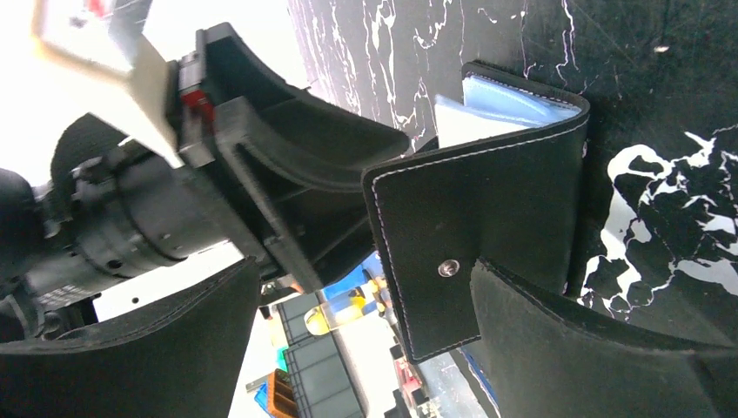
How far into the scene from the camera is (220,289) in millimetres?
106

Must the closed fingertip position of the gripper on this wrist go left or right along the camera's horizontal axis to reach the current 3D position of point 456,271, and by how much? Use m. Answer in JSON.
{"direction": "right", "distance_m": 0.040}

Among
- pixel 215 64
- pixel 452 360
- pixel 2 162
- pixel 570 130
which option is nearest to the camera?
pixel 570 130

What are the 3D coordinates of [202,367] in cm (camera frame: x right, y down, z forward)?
(-4.3, 3.9, 9.5)

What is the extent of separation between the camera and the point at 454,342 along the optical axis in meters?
0.160

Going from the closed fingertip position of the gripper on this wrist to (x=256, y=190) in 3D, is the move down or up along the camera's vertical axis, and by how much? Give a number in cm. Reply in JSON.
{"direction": "up", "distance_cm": 2.6}

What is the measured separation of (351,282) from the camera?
0.933 m

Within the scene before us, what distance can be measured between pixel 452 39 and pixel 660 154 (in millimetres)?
114

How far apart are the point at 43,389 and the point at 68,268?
0.448 feet

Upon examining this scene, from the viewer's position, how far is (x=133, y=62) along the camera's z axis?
11.6 centimetres

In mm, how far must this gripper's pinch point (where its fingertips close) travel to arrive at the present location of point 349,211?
35

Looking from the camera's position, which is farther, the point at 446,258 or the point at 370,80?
the point at 370,80

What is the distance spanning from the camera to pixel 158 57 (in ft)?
0.472

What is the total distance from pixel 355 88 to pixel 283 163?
27.9cm

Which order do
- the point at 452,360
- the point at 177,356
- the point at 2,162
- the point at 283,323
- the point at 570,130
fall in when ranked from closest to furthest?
the point at 177,356, the point at 570,130, the point at 452,360, the point at 2,162, the point at 283,323

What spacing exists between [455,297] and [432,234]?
1.32 inches

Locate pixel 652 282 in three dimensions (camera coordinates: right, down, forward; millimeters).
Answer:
(100, 25, 132)

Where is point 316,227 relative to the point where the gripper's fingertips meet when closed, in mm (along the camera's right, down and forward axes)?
(-17, -11, 27)

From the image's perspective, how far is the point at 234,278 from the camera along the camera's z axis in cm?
11.7

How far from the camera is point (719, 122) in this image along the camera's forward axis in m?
0.094

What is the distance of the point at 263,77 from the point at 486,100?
10.5 cm

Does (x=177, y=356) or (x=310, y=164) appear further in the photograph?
(x=310, y=164)

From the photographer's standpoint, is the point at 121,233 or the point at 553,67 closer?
the point at 553,67

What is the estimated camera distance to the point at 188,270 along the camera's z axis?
41.9 centimetres

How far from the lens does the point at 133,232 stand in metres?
0.157

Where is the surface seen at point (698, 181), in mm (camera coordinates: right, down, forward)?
(92, -9, 104)
